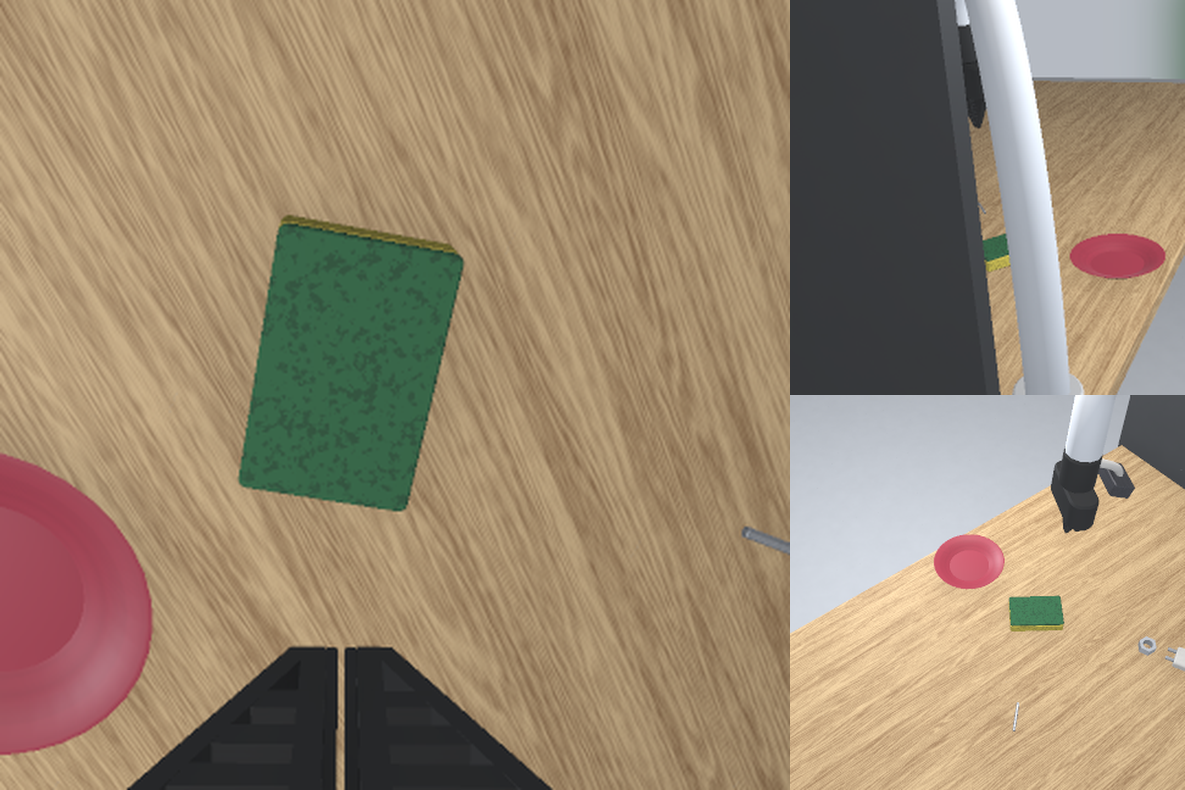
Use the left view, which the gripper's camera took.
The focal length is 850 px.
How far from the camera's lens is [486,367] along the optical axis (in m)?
0.378

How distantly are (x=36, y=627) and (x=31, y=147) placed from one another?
224 millimetres

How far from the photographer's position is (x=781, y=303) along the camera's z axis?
0.379 metres

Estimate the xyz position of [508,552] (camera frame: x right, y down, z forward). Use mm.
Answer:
(53, 75, 410)

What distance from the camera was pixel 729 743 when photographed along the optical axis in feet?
1.508

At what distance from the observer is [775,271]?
37.4cm

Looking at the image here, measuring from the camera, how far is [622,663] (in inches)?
17.22

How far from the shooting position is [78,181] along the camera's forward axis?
336mm

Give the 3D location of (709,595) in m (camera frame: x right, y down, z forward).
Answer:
(0.153, 0.098, 0.428)

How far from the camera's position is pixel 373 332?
0.339m

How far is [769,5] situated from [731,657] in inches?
11.86

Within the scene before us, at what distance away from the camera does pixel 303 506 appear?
39.3 cm

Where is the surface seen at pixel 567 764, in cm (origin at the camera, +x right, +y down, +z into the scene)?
(9.0, 19.6, 45.7)

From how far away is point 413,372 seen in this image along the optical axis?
0.346m
